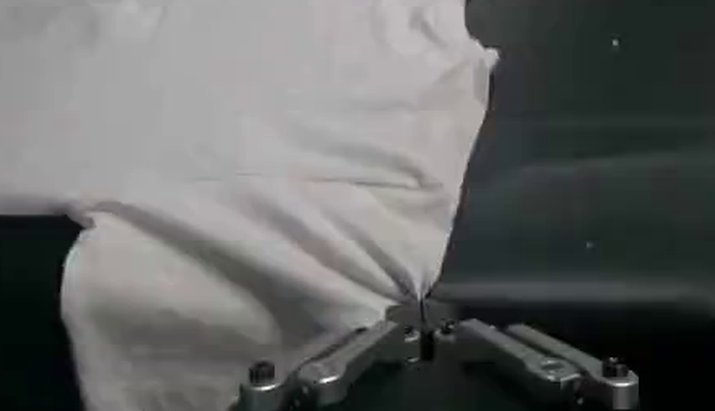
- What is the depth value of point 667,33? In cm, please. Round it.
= 42
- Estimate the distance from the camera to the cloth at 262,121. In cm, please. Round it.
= 34
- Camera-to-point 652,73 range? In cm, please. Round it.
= 38
